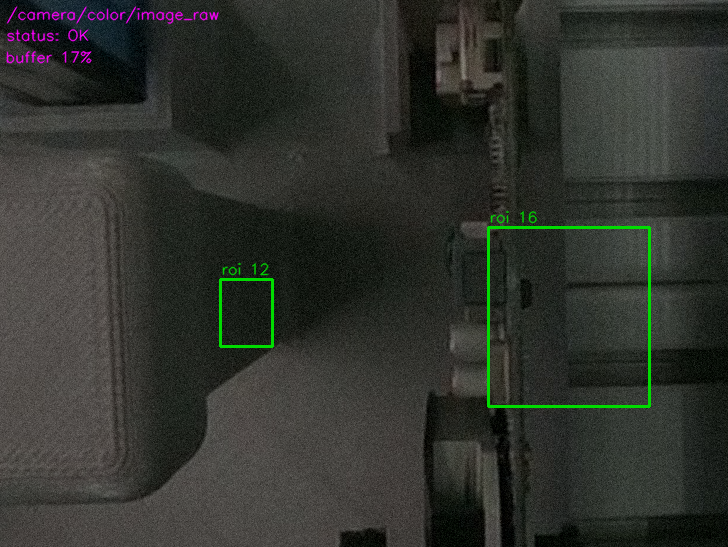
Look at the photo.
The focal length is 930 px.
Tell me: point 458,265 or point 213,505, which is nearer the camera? Point 458,265.
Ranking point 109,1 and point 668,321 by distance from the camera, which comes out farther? Point 668,321.
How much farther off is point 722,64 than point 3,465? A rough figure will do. About 14cm.
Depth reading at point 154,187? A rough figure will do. About 8cm.
